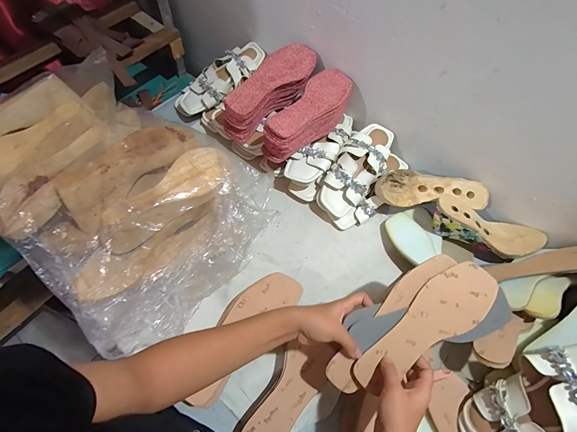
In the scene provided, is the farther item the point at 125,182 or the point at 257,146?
the point at 257,146

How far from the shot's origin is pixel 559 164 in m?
0.526

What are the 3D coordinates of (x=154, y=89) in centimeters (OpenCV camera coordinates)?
(-44.5, -41.9, 99.2)

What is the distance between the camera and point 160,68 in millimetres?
1088

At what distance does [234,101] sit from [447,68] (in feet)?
1.324

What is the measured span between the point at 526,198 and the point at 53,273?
2.735 feet

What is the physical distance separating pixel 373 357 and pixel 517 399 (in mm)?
220

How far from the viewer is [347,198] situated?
0.637 m

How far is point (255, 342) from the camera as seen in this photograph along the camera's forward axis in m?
0.388

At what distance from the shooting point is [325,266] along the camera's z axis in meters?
0.622

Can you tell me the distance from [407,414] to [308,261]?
1.067 feet

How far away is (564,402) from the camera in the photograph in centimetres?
38.8

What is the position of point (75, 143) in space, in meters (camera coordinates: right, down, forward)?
(-0.325, -0.112, 0.458)

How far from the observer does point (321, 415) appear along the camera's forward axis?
0.490 meters

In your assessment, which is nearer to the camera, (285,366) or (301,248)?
(285,366)

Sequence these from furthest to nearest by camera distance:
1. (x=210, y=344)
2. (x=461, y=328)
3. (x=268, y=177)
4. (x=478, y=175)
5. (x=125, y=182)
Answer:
(x=478, y=175)
(x=268, y=177)
(x=125, y=182)
(x=461, y=328)
(x=210, y=344)

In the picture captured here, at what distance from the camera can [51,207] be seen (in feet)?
1.383

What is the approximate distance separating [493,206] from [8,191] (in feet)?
2.909

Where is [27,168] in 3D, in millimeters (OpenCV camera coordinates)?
(-387, -70, 445)

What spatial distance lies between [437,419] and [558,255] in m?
0.371

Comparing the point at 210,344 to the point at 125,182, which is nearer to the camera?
the point at 210,344

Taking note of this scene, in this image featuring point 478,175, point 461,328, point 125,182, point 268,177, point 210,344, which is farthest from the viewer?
point 478,175

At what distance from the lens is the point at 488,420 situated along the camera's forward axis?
0.438m
